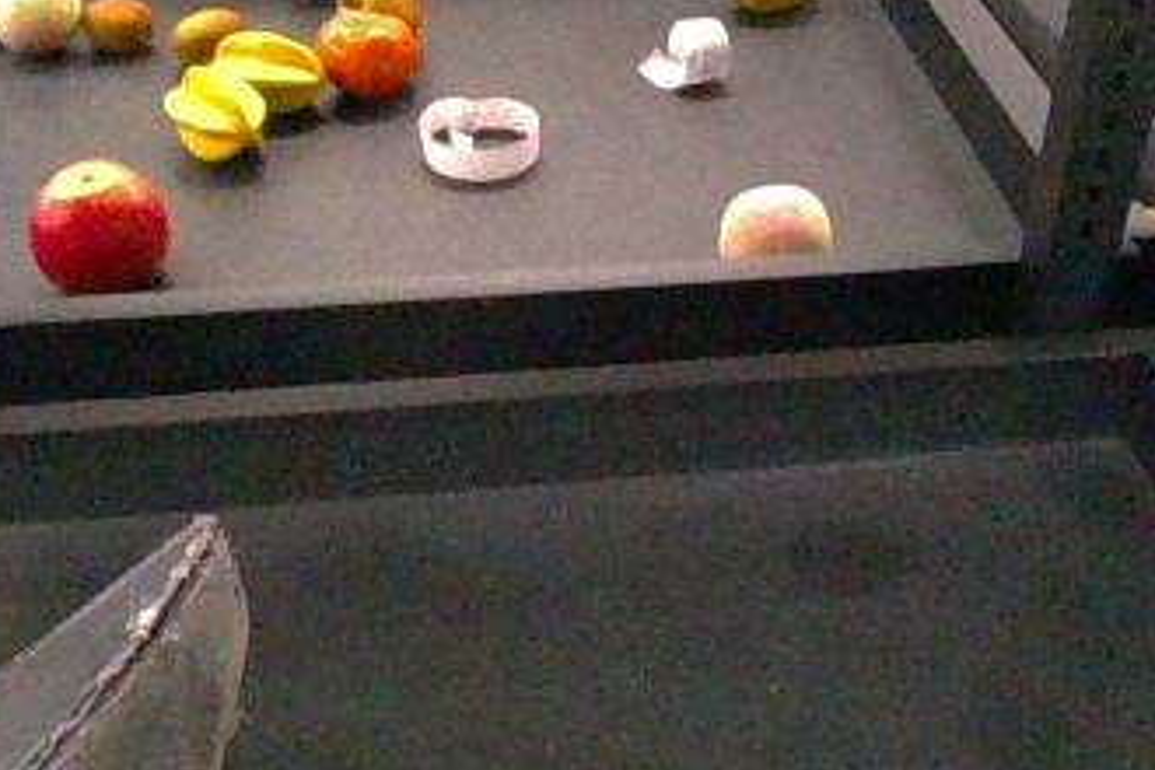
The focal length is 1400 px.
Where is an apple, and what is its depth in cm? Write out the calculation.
Location: (99, 225)
Edge pixels: (29, 225), (169, 225)
Size in the image = 169 - 29 = 140 px
Actual size ≈ 9.4 cm
Depth = focal length · actual size / size in the image = 1400 · 9.4 / 140 = 94.0 cm
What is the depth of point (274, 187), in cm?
113.1
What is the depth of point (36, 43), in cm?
131.6
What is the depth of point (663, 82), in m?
1.278
